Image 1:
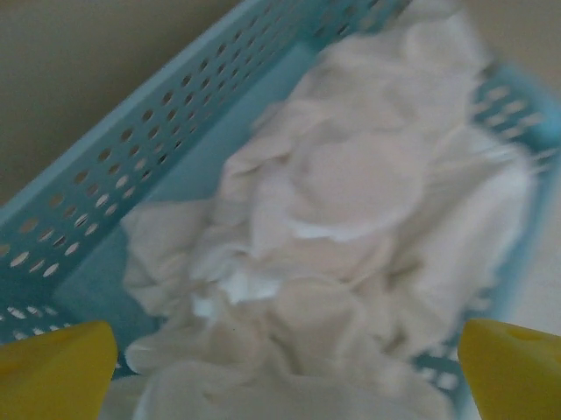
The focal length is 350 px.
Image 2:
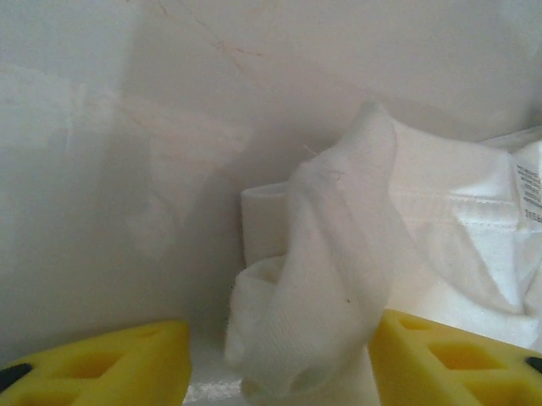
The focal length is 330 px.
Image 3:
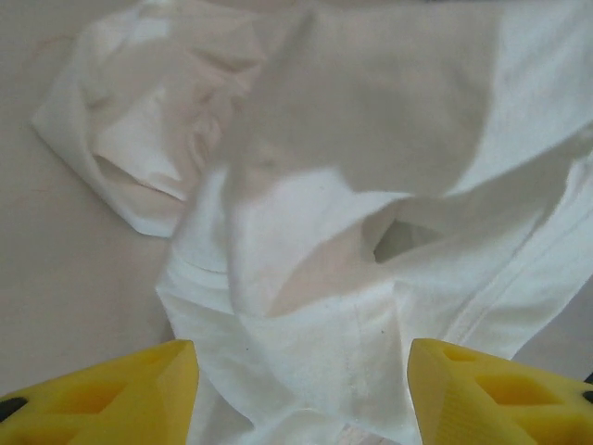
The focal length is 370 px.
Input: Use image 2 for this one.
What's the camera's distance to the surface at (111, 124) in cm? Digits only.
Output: 7.3
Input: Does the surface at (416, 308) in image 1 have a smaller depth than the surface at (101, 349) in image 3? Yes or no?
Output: Yes.
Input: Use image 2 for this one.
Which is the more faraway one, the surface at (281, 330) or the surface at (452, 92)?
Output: surface at (452, 92)
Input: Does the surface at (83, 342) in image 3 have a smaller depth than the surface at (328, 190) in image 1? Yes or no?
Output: No.
